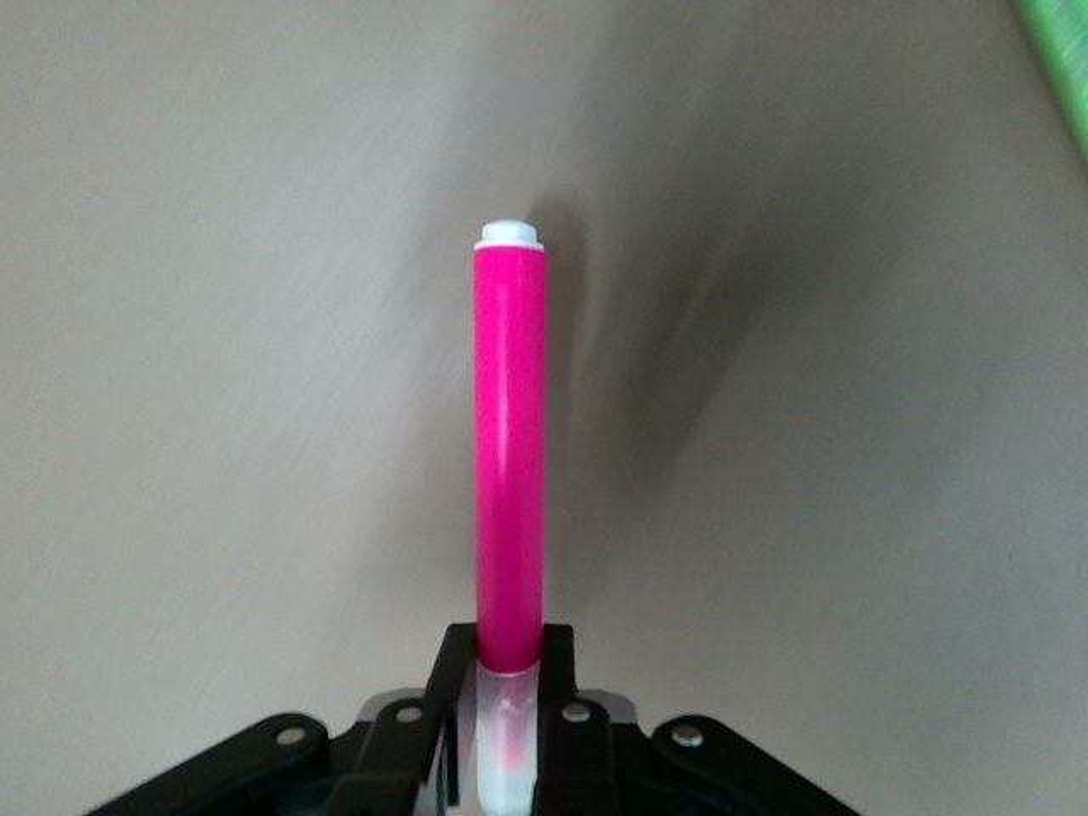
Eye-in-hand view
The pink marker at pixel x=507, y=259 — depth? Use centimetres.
Around 12.3 cm

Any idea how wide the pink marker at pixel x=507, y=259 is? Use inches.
Around 0.5 in

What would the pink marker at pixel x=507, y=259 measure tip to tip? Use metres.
Around 0.094 m

